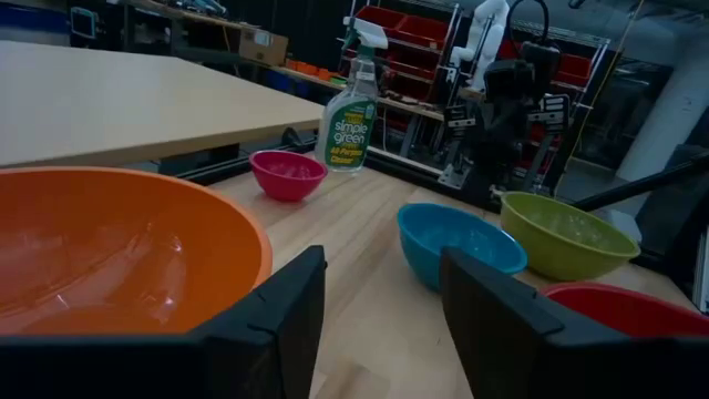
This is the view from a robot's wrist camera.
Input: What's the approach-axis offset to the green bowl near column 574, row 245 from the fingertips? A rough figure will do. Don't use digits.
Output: Thirty-two centimetres
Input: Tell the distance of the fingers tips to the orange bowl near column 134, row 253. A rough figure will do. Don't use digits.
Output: Twenty-six centimetres
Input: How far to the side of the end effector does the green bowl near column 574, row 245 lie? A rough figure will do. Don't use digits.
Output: Twenty-seven centimetres to the right
